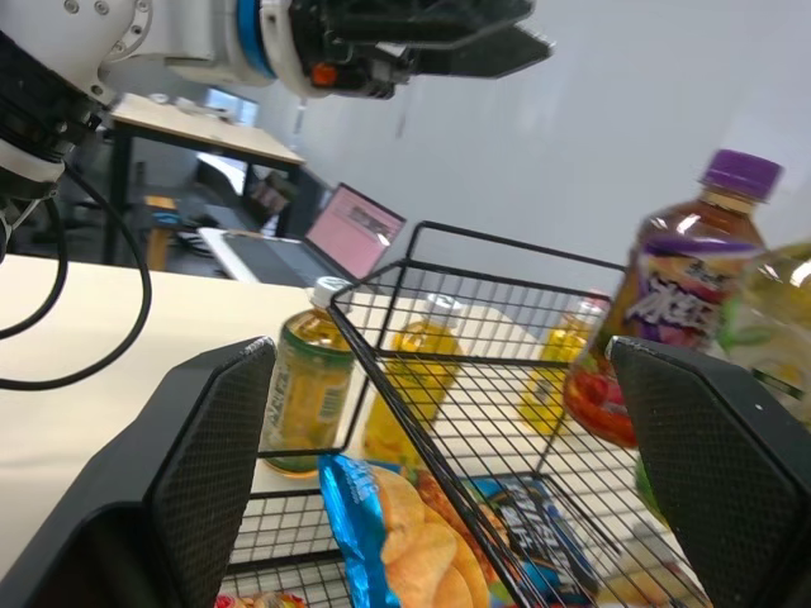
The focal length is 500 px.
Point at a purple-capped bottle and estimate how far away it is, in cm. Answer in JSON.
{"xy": [691, 252], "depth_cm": 22.3}
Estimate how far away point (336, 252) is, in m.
1.22
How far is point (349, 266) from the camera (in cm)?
116.8
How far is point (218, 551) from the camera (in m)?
0.07
